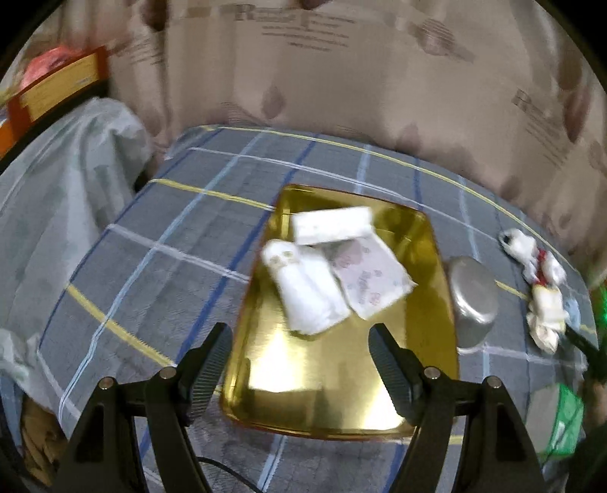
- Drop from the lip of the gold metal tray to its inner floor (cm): 4
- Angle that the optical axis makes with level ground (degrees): 51
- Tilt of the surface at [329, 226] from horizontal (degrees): 32
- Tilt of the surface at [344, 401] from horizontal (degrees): 1
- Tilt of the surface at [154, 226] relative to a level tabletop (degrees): 0
